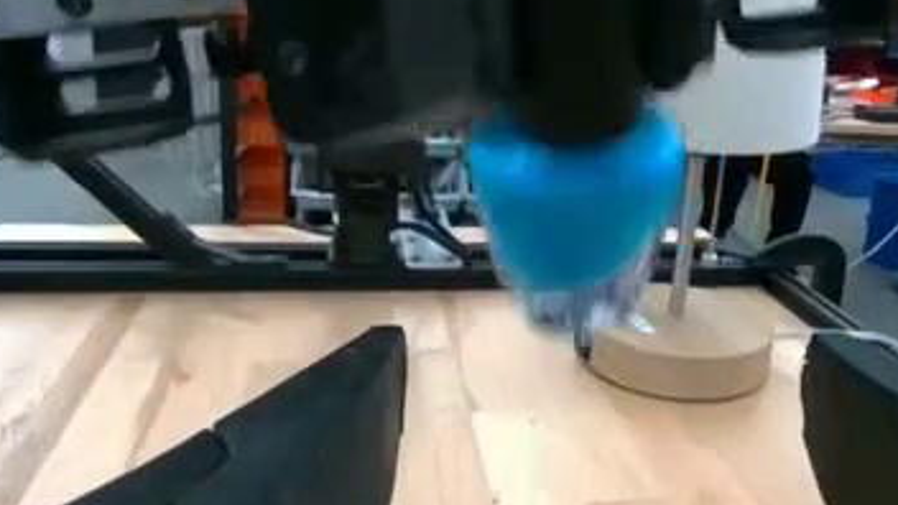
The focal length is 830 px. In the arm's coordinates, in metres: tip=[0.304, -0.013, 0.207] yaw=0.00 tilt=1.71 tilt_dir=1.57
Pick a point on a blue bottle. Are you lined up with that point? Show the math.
Blue bottle: at (572, 192)
Going straight down, the gripper lands at: (597, 357)
Gap right in the image ≈ -0.006 m
Gap up in the image ≈ -0.012 m, after correcting for the viewing angle (in raw pixels, the point is above the landing spot)
Image right, in the arm's axes = (cos(yaw), sin(yaw)) = (cos(0.00), sin(0.00)) = (1.000, 0.000)
Image up, in the arm's axes = (-sin(yaw), cos(yaw)) = (0.000, 1.000)
Move = gap right × image right + gap up × image up = -0.006 × (1.000, 0.000) + (-0.012) × (0.000, 1.000) = (-0.006, -0.012) m
Goal = tip + move = (0.304, -0.013) + (-0.006, -0.012) = (0.298, -0.025) m
Distance to move = √((-0.006)² + (-0.012)²) = 0.013 m
Lined up (within 0.02 m)? 0.013 < 0.02, so yes
